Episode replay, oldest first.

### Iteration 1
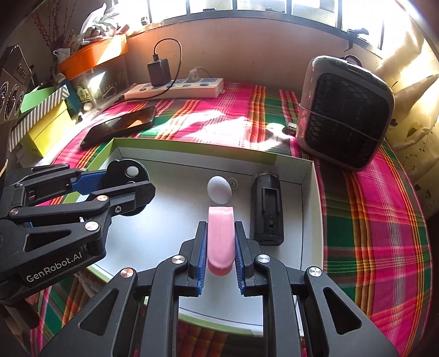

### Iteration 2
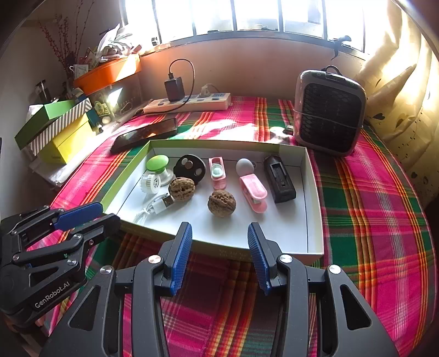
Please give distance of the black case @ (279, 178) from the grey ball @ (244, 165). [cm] 4.5 centimeters
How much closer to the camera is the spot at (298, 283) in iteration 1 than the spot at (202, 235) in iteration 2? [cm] 10.9 centimeters
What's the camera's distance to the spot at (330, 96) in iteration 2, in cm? 17.6 centimeters
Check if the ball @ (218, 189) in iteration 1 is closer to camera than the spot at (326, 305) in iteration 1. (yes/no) no
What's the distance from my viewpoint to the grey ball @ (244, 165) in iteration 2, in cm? 20.4 centimeters
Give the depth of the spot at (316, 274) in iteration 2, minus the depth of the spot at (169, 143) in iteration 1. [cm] -10.6 centimeters
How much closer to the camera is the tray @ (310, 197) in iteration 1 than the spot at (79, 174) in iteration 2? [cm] 15.3 centimeters
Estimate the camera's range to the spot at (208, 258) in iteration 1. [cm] 9.3 centimeters
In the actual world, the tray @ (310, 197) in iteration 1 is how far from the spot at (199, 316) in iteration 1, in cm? 13.4 centimeters
